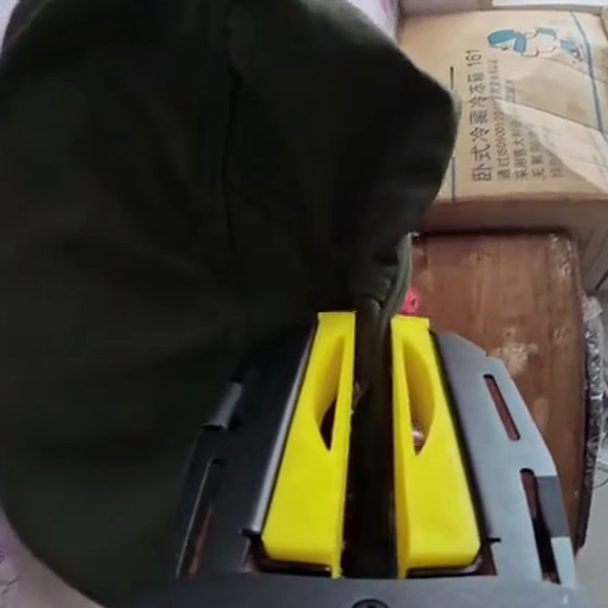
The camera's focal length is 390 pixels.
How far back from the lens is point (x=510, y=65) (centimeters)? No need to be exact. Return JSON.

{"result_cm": 120}

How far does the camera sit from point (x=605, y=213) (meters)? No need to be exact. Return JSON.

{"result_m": 0.94}

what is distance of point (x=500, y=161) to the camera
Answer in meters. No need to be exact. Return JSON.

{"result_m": 1.07}

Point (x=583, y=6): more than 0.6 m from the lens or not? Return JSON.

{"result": true}

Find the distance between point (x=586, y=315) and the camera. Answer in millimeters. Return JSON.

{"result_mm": 961}

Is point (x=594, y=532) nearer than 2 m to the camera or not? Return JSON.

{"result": true}

